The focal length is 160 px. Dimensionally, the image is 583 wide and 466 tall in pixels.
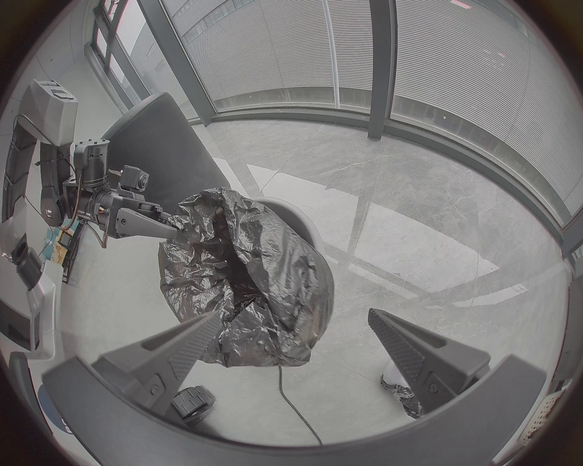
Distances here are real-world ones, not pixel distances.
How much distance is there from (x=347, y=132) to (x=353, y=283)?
2.393 feet

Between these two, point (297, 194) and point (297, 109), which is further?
point (297, 109)

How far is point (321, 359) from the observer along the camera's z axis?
299mm

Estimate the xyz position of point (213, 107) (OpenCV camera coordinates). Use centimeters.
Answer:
(-73.9, -118.7, 114.4)

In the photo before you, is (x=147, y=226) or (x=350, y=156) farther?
(x=350, y=156)

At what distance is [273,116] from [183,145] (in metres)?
0.837

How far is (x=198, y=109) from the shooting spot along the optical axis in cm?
108.0

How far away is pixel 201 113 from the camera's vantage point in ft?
3.667

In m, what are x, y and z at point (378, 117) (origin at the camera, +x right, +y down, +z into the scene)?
(0.386, -0.514, 0.545)

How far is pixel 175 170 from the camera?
0.296 meters

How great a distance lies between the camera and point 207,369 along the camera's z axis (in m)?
0.325

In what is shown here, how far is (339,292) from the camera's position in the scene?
1.227 feet

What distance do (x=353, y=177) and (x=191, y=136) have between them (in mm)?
542

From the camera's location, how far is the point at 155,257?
1.822 feet

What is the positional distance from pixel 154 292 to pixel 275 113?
117.9 cm

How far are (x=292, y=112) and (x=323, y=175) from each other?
1.926 ft

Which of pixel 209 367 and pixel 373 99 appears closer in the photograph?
pixel 209 367

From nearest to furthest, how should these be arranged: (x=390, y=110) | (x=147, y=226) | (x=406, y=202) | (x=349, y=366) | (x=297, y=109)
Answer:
(x=147, y=226) → (x=349, y=366) → (x=406, y=202) → (x=390, y=110) → (x=297, y=109)

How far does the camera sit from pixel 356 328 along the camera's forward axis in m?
0.321

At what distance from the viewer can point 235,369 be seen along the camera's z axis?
318 millimetres

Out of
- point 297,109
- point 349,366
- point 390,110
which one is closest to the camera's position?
point 349,366

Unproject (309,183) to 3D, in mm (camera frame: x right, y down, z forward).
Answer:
(67, -186, 569)

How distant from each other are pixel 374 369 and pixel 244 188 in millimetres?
726
